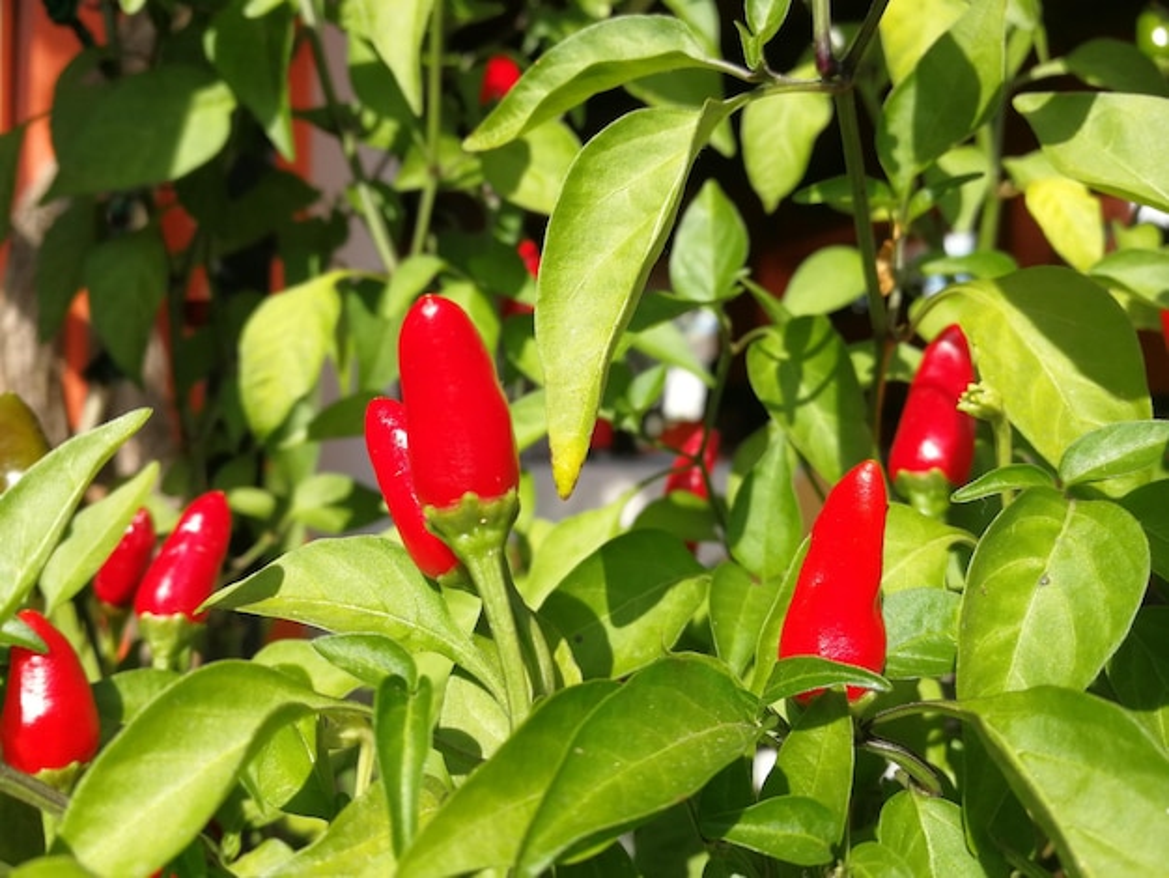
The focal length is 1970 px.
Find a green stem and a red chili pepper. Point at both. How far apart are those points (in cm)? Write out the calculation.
Green stem: pixel (865, 245), depth ≈ 30.0 cm
Red chili pepper: pixel (843, 580), depth ≈ 24.8 cm
Gap across the image ≈ 4.8 cm
Depth gap = 30.0 - 24.8 = 5.2 cm
Straight-line distance = sqrt(gap across the image^2 + depth gap^2) = sqrt(4.8^2 + 5.2^2) = 7.1 cm
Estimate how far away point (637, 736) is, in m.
0.218
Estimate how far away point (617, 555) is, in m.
0.293
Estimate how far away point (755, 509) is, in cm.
31.1
